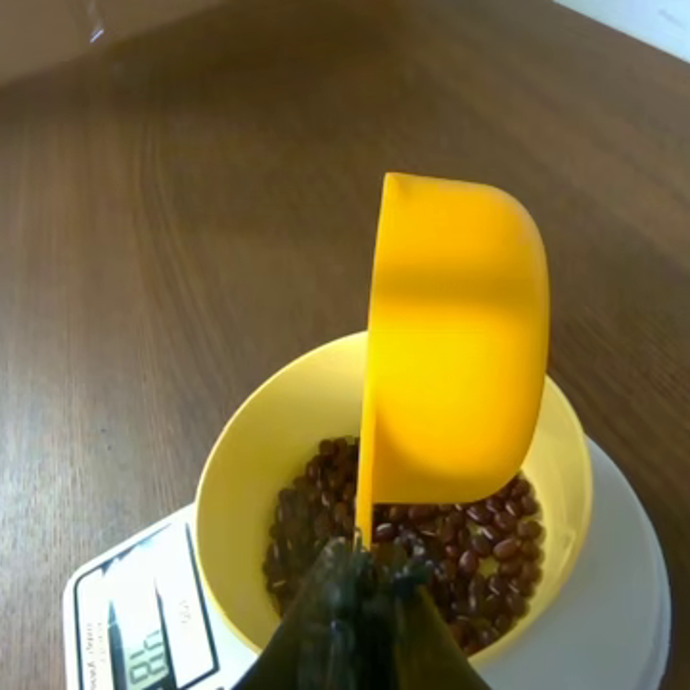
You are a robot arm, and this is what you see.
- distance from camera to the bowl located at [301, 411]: 9.1 inches
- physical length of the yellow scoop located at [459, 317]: 2.2 inches
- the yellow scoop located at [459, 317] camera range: 3.8 inches
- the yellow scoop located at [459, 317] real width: 1.1 inches
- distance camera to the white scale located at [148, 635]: 9.3 inches
